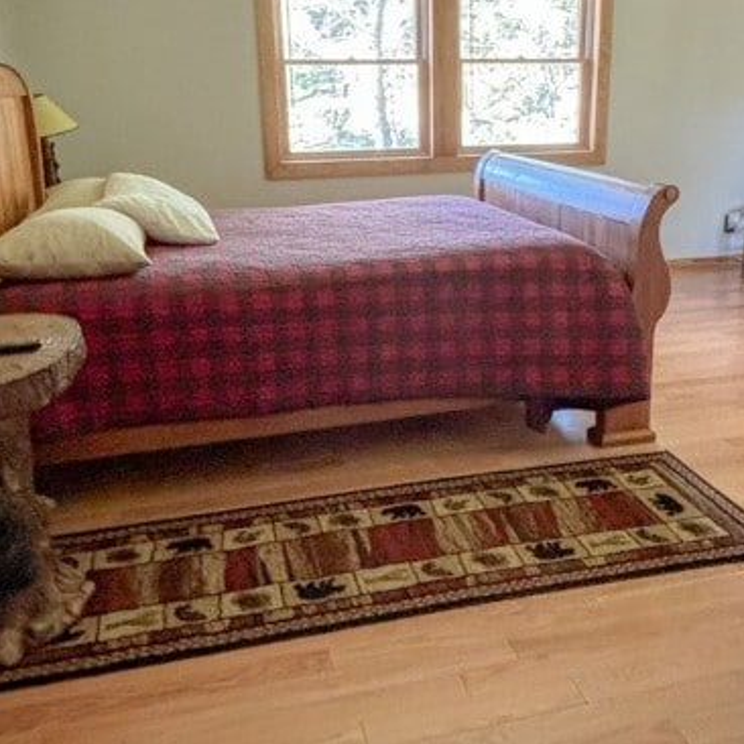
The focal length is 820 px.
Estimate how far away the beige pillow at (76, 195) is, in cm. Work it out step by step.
Opposite edges: (38, 208), (106, 177)
Actual span ≈ 30.0 cm
Span in the image = √((106 − 38)² + (208 − 177)²) = 75 px
Depth = focal length × actual span ÷ span in the image = 820 × 30.0 ÷ 75 = 328.0 cm
